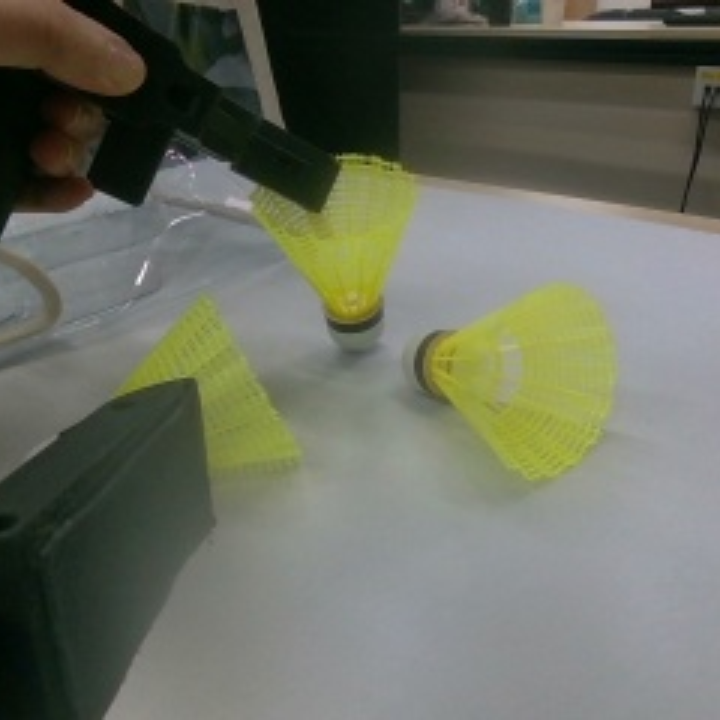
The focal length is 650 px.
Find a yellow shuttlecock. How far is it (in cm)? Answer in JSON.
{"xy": [523, 367], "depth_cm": 24.9}
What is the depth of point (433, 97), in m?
1.86
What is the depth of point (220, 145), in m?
0.23
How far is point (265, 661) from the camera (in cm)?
16.1
